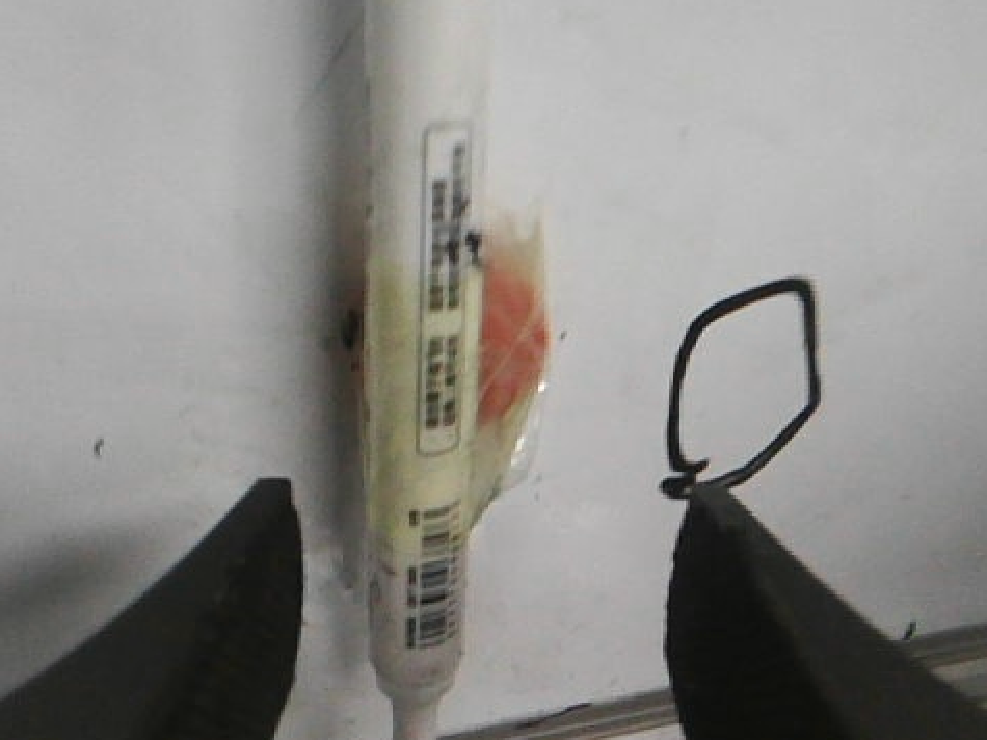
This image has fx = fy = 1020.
Can you tell me how I should move the hand, sideways, vertically and forward or back, to get to the pen near <429, 285>? -> left: 8 mm, then up: 23 mm, then forward: 24 mm
